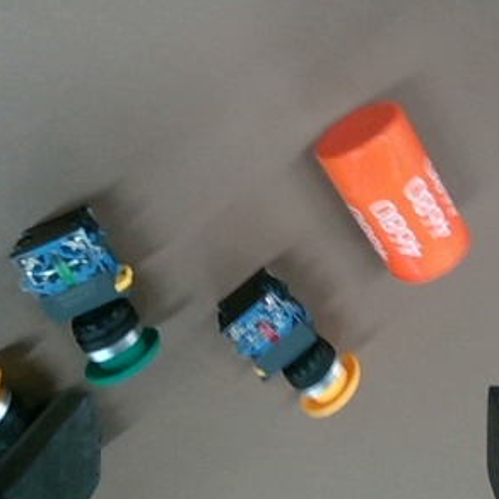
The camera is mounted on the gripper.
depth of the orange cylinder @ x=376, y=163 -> ~11.7 in
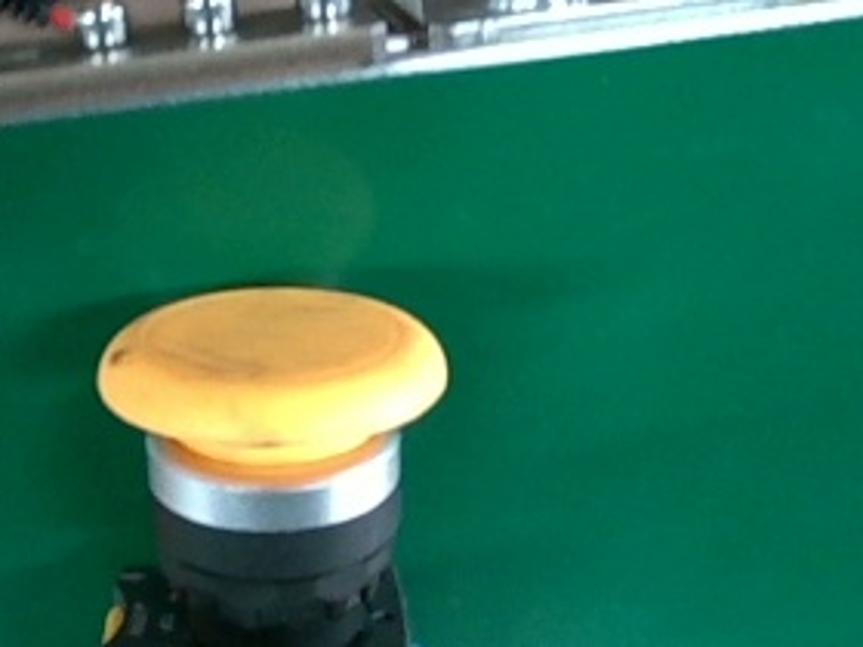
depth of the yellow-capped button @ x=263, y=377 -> ~5.0 in
